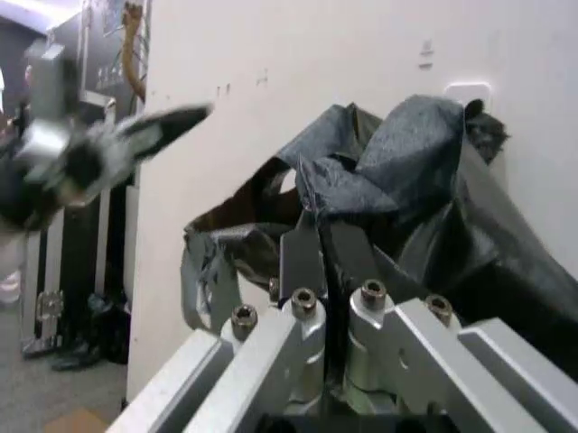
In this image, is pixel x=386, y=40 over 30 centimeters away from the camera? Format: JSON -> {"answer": true}
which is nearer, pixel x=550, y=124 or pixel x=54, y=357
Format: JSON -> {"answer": "pixel x=550, y=124"}
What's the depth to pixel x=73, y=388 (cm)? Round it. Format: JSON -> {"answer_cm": 93}
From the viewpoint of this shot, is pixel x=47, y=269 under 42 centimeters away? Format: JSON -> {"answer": false}
